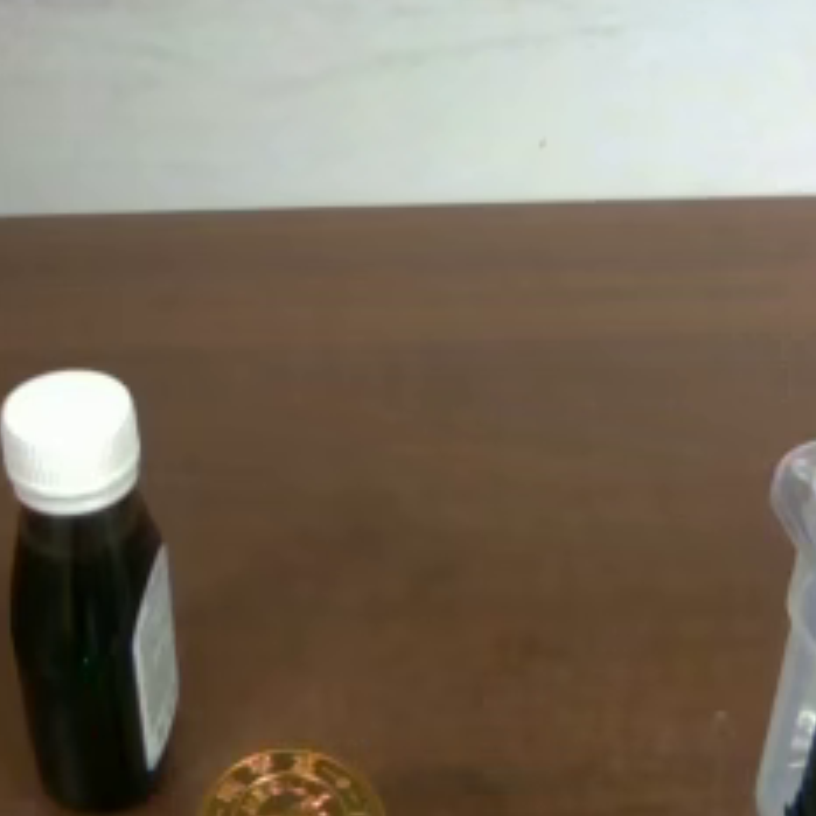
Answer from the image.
Is the dark bottle narrow enough for a 60 mm grip?
yep
which way must the dark bottle travel sideways to end up centred in the photo?
right
